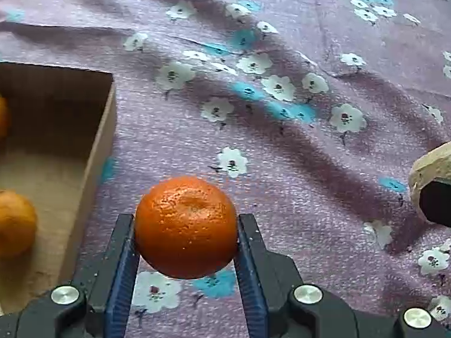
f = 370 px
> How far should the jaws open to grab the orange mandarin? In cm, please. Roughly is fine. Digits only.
3
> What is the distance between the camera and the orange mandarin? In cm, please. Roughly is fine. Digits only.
10
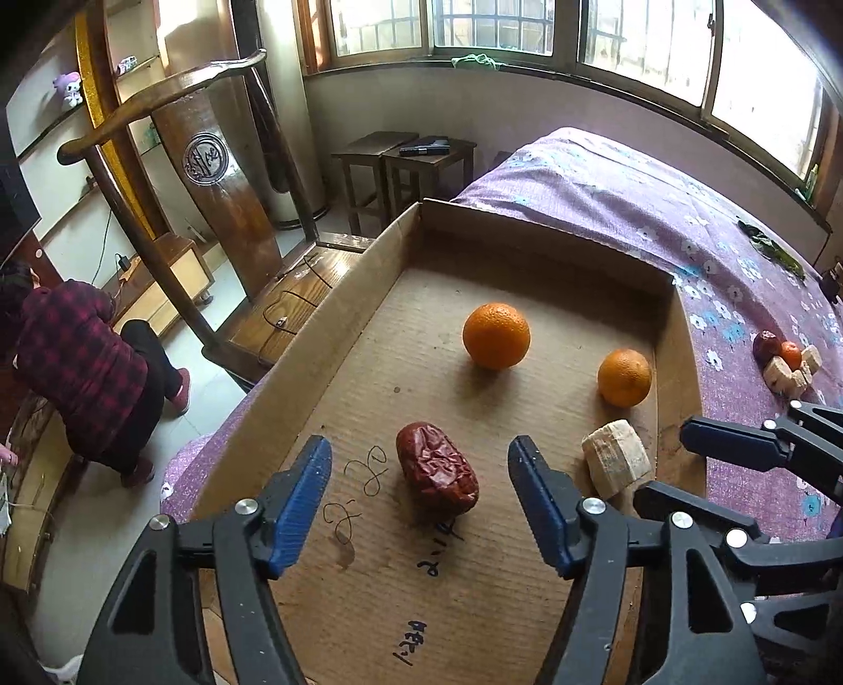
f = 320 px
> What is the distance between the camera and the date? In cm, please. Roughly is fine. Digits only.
12
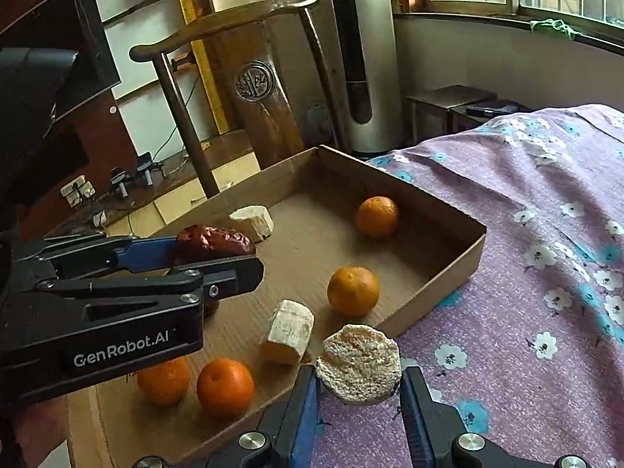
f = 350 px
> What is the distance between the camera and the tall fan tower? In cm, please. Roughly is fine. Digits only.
147
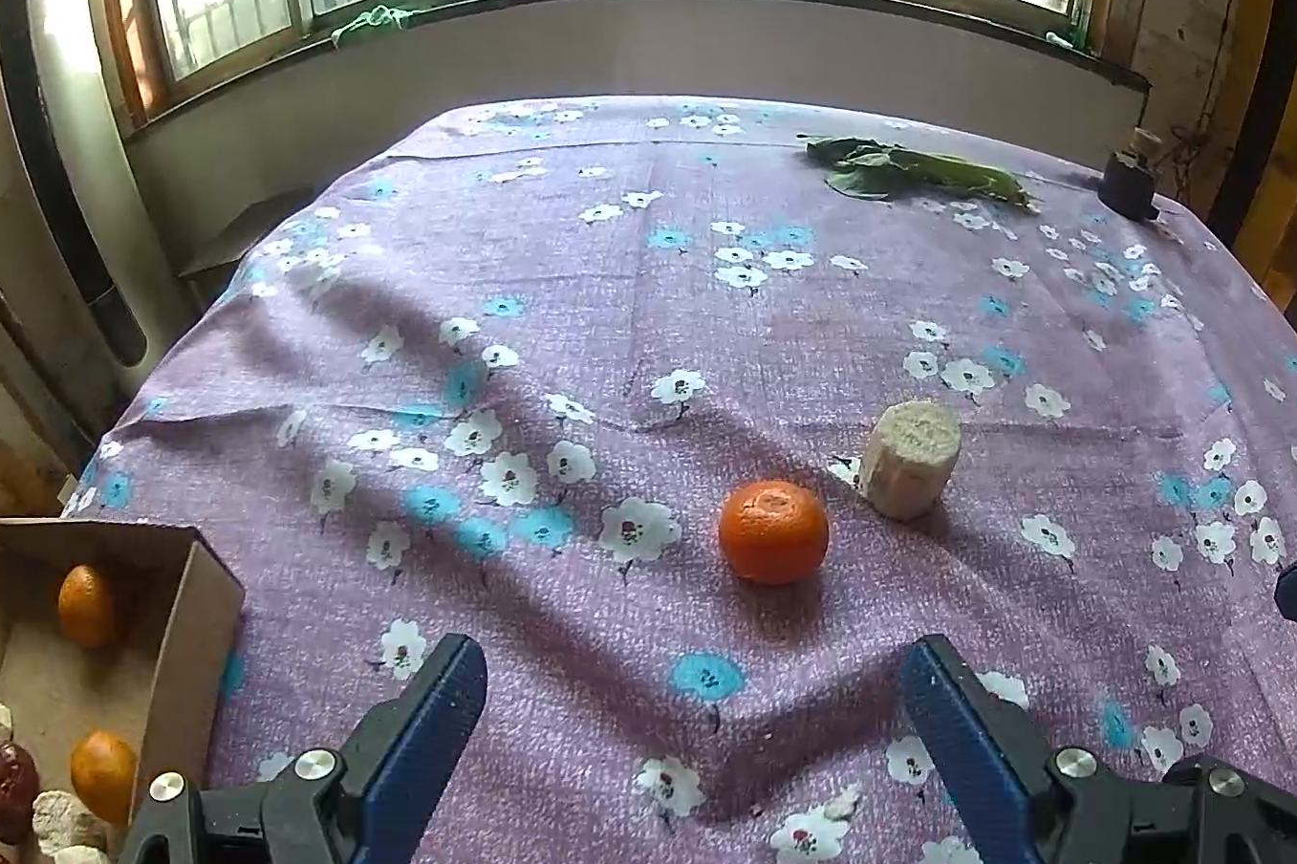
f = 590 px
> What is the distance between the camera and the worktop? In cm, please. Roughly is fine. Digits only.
30
